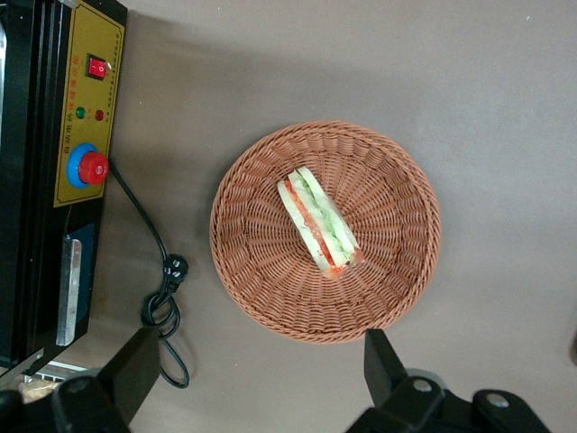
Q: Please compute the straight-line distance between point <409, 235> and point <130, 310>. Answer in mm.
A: 443 mm.
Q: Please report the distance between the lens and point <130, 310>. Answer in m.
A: 0.557 m.
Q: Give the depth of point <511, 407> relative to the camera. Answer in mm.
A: 93 mm.
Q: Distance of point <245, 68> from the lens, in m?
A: 0.464 m.
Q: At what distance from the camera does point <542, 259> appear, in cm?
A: 48.0 cm.
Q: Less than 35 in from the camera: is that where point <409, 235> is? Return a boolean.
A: True
